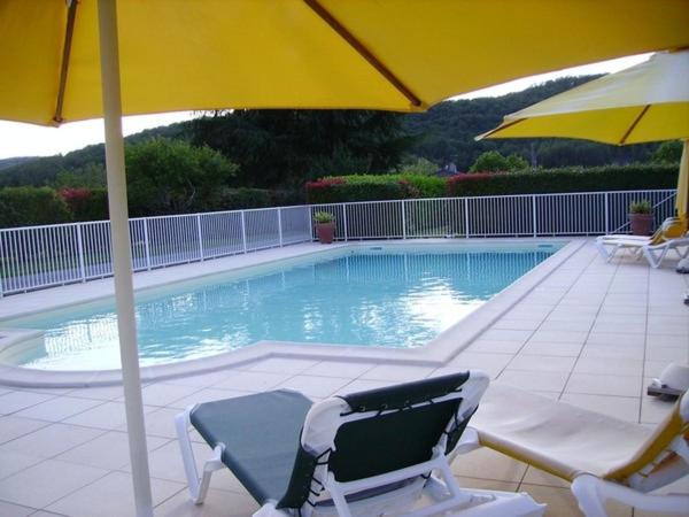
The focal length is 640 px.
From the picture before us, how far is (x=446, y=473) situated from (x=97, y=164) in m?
27.8

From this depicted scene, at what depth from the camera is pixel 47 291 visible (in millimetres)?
10484

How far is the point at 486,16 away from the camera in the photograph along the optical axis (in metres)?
2.07

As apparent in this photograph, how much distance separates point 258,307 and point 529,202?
346 inches

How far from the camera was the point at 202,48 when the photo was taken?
2678 millimetres

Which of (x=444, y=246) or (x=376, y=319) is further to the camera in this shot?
(x=444, y=246)

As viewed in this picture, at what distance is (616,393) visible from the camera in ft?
12.9

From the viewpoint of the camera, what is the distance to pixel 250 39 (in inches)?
102

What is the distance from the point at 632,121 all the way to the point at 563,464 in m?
5.20

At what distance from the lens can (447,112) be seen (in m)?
34.7

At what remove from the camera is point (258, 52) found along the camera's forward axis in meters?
2.68

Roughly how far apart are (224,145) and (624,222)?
51.8 ft

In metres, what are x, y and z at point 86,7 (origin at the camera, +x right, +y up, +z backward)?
(-0.99, 0.96, -2.45)

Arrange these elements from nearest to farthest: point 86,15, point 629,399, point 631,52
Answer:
point 631,52, point 86,15, point 629,399

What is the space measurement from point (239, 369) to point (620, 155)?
105ft

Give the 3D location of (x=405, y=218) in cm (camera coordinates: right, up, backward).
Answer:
(163, 105, -1686)

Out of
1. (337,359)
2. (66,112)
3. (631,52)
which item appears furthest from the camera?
(337,359)

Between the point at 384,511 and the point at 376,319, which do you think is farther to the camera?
the point at 376,319

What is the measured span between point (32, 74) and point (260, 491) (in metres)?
1.92

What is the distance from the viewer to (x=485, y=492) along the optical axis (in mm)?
2307

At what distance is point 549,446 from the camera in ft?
8.14

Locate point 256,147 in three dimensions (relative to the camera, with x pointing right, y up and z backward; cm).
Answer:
(-341, 431, -2472)

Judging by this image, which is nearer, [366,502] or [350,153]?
[366,502]
